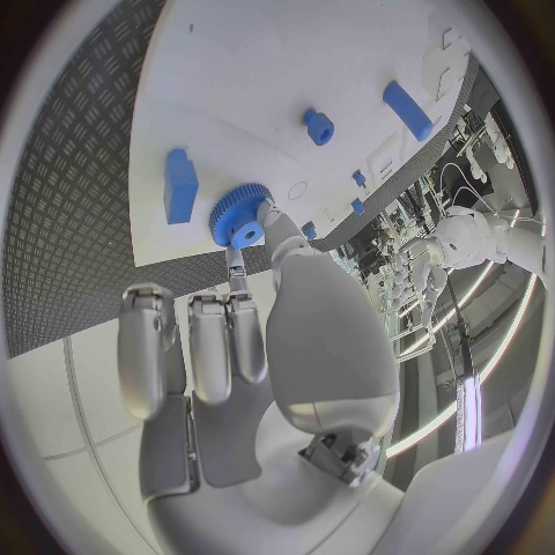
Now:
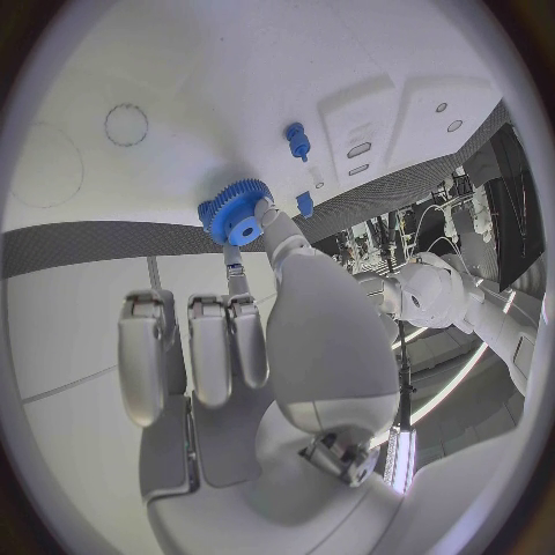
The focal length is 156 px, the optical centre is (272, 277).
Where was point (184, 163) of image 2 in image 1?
[307, 203]
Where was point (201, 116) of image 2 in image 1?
[323, 181]
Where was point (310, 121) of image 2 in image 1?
[362, 166]
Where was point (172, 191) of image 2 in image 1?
[295, 220]
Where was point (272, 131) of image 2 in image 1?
[346, 177]
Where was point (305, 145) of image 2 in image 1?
[363, 179]
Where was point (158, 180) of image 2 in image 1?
[292, 215]
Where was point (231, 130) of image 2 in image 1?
[331, 183]
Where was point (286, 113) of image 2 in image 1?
[353, 168]
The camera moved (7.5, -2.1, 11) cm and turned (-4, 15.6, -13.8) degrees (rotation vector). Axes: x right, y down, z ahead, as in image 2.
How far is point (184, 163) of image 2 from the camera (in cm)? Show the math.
In image 1: (307, 203)
Lens distortion: too large to triangulate
Estimated depth ≈ 8.9 cm
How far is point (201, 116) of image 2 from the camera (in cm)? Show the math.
In image 1: (323, 181)
Lens distortion: too large to triangulate
Estimated depth ≈ 6.3 cm
